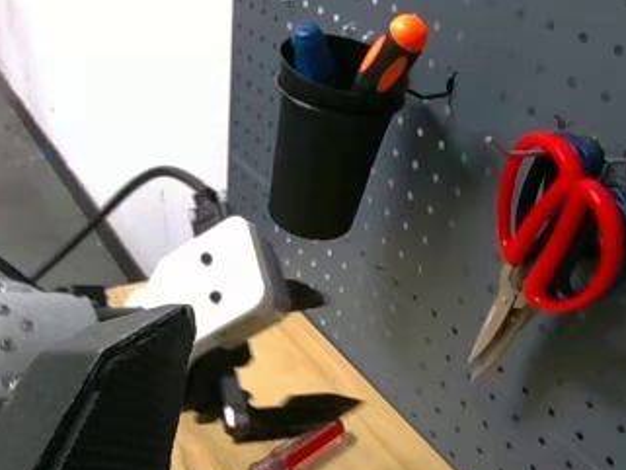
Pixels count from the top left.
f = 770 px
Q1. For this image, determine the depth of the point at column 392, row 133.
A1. 0.560 meters

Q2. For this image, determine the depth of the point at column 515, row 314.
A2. 0.428 meters

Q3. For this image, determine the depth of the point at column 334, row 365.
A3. 0.677 meters

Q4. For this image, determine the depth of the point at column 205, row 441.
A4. 0.585 meters

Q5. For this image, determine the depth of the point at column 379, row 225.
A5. 0.601 meters

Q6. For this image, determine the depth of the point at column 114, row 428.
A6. 0.077 meters

